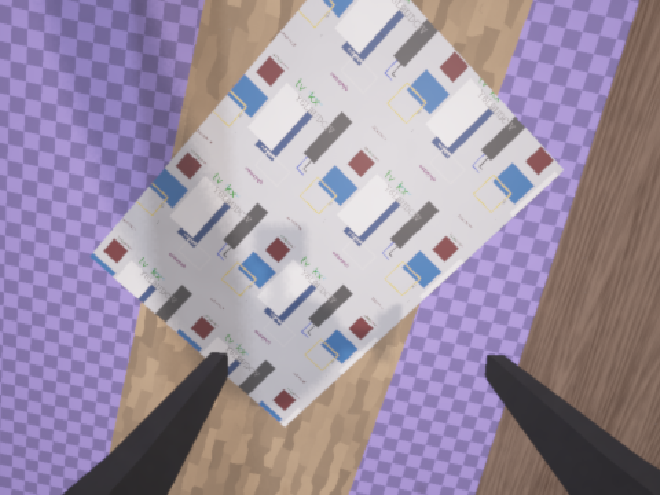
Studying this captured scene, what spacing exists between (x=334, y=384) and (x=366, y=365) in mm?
31

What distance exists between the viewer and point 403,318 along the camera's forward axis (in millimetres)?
262

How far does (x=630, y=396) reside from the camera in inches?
37.88

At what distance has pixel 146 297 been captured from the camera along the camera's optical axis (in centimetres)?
27.0

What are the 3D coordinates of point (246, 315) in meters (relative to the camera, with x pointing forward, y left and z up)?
(0.268, 0.066, -0.055)

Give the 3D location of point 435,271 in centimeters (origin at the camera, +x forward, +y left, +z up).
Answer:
(25.4, -8.2, -1.9)

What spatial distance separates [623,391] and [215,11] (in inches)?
52.24

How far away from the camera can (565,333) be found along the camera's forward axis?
3.080ft

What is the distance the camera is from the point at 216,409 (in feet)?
0.933

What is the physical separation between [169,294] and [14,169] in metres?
0.149

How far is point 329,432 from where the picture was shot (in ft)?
0.929

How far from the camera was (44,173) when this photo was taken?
25.8cm

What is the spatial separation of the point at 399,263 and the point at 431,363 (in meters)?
0.088

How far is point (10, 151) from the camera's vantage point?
256 millimetres

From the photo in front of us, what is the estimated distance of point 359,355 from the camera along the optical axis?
0.269 m

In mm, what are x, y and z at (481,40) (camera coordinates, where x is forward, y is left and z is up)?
(225, -104, 141)

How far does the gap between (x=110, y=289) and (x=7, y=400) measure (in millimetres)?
145
